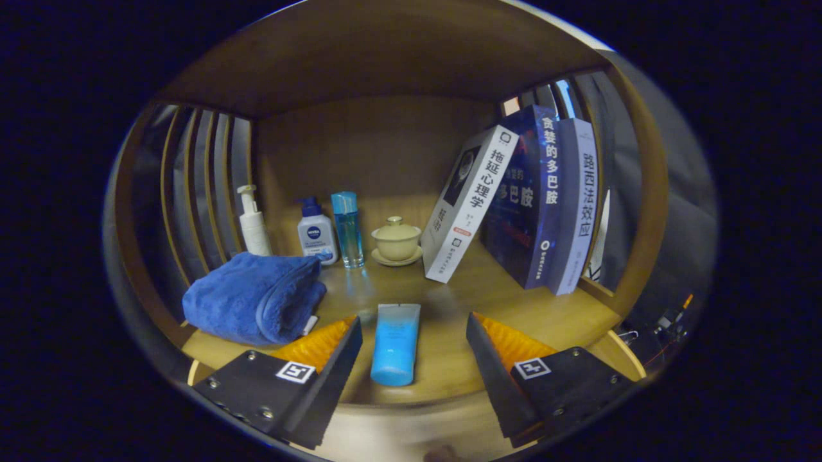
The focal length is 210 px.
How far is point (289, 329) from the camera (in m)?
0.156
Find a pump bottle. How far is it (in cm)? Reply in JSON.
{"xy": [253, 222], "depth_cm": 27.1}
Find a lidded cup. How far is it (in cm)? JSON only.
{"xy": [397, 238], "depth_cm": 31.4}
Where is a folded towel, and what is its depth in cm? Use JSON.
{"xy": [256, 296], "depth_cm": 14.7}
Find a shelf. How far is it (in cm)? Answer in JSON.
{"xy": [450, 347], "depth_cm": 16.7}
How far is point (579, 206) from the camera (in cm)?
17.6
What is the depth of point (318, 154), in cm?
34.1
